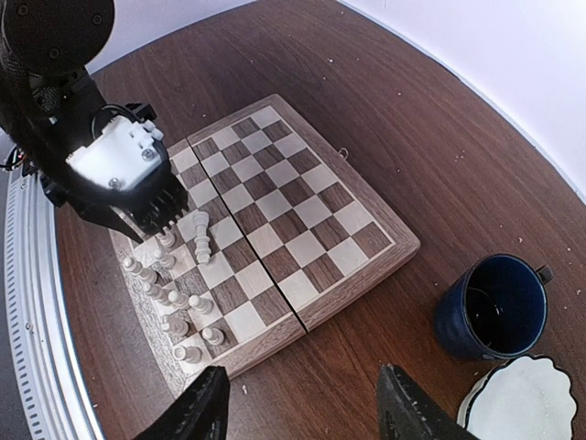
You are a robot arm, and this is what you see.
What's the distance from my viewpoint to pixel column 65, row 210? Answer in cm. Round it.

About 38 cm from the camera.

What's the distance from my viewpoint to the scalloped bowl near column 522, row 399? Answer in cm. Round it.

About 20 cm from the camera.

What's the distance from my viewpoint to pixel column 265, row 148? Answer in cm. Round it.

About 37 cm from the camera.

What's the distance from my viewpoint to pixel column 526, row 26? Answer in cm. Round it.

About 31 cm from the camera.

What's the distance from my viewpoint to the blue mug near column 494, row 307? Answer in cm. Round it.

About 27 cm from the camera.

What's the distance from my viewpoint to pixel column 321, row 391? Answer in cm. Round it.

About 26 cm from the camera.

